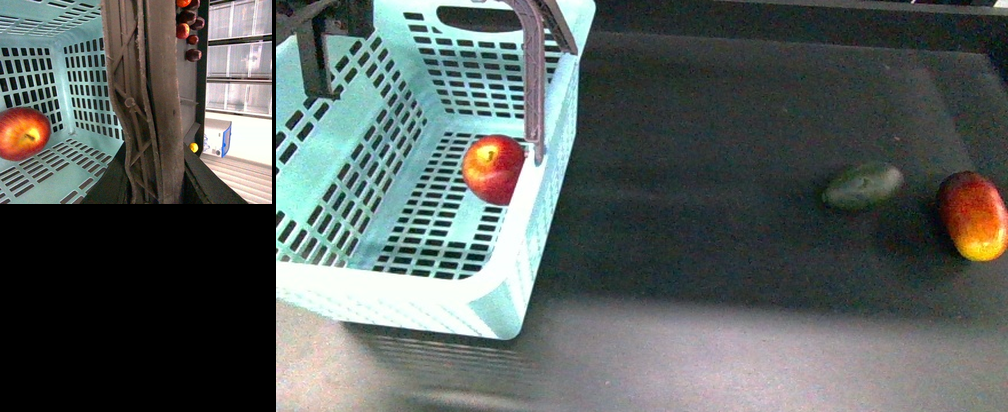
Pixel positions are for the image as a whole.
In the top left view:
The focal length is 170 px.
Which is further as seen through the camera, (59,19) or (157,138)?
(59,19)

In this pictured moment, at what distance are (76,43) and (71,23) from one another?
0.180 feet

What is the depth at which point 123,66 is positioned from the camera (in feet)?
0.233

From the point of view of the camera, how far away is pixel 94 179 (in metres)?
0.263

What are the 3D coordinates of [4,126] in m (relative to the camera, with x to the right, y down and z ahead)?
(-0.183, 0.032, 0.234)

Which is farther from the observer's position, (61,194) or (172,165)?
(61,194)

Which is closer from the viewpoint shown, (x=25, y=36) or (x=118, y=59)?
(x=118, y=59)

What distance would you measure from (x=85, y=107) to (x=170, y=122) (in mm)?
294

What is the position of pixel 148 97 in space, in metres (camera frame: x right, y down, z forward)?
(0.005, -0.003, 0.071)

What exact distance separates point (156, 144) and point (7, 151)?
0.859 ft

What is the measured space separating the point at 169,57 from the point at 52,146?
0.338 metres

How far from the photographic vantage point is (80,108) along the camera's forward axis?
0.349 metres

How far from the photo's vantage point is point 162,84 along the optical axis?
0.226ft

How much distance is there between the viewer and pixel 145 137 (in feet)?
0.238

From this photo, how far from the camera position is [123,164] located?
0.239 ft

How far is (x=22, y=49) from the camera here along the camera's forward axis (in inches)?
10.97

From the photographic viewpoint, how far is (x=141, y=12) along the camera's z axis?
65mm
